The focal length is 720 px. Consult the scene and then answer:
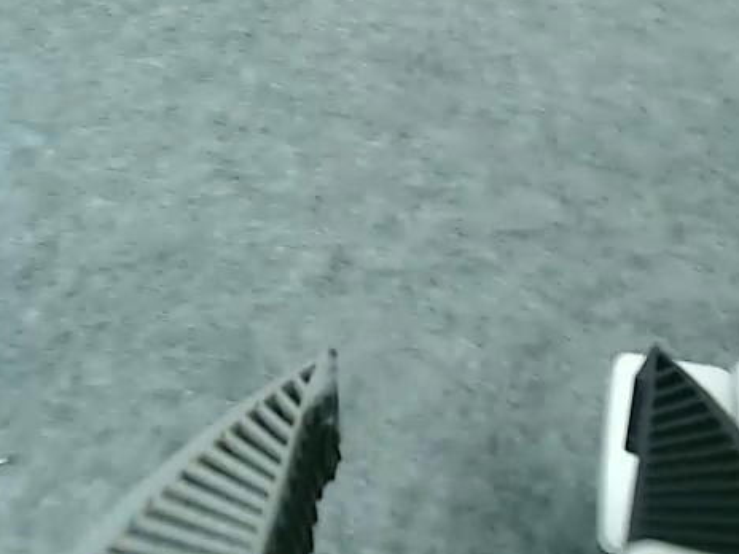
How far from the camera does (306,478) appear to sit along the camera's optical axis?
4.10 inches

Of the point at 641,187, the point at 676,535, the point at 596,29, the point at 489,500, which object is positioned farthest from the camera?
the point at 596,29

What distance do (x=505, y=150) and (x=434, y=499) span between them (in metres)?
0.122

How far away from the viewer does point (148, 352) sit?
8.64 inches

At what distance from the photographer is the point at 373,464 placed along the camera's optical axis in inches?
7.78

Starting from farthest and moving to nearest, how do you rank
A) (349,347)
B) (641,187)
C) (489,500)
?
(641,187)
(349,347)
(489,500)

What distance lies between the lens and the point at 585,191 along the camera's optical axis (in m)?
0.239

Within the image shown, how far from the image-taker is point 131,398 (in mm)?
212

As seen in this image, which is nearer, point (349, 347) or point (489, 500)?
point (489, 500)

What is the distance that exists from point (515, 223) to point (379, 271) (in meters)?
0.048

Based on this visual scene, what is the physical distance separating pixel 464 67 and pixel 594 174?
68 millimetres

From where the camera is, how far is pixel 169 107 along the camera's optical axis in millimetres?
270

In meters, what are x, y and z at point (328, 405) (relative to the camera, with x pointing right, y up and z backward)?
(-0.006, -0.020, -0.116)

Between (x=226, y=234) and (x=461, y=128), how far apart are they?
91 millimetres

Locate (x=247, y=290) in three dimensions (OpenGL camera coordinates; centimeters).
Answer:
(-3.8, -0.4, -22.8)

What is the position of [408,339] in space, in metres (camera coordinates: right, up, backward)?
(0.012, -0.019, -0.215)

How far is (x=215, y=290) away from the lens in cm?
22.8

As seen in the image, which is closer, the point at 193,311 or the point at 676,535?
the point at 676,535

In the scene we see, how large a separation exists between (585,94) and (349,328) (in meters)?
0.128

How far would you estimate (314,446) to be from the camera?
109 millimetres

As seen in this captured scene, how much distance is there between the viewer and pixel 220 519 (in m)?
0.090

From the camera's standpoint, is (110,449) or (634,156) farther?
(634,156)

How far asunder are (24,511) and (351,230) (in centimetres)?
12.1
